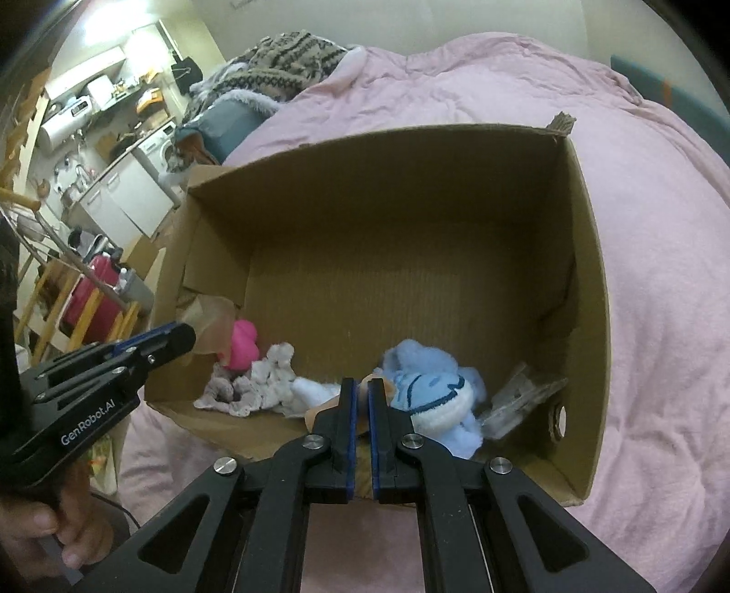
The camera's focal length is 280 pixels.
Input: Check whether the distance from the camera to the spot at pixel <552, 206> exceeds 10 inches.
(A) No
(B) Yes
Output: A
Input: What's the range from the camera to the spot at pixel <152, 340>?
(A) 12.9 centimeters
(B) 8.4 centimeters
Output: A
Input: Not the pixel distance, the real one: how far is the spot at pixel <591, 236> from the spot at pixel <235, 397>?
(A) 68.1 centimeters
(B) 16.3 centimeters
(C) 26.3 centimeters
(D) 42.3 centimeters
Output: C
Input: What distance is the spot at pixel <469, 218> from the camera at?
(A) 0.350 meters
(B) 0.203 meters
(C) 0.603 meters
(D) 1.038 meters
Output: B
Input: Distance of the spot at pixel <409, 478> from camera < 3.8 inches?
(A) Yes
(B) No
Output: A
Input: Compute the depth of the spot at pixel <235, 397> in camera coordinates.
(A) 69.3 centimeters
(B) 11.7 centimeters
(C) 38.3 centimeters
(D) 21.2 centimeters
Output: D
